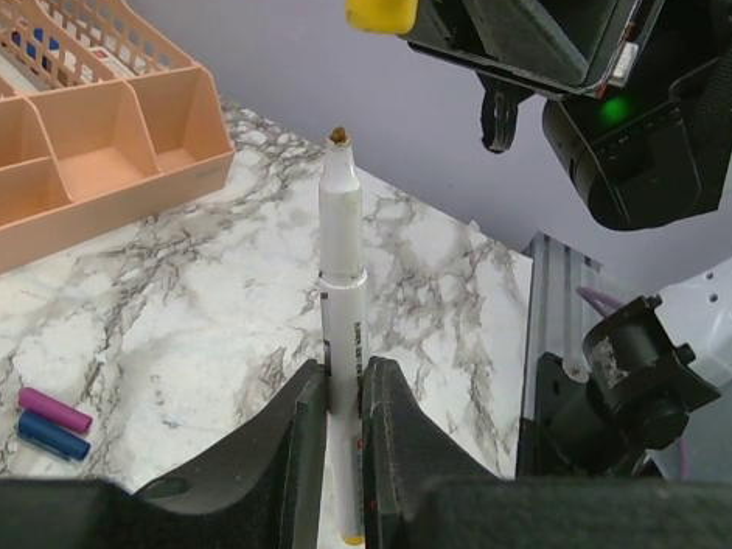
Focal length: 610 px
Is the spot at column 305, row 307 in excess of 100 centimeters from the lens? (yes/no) No.
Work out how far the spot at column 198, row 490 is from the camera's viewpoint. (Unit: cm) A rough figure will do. About 7 centimeters.
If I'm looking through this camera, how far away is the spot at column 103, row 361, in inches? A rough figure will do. Roughly 16 inches from the viewpoint.
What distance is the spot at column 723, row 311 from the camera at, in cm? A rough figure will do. Roughly 39 centimeters from the viewpoint.
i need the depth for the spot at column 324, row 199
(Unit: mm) Approximately 116 millimeters.
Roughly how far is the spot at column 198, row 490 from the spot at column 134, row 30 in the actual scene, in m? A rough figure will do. About 0.57 meters apart.
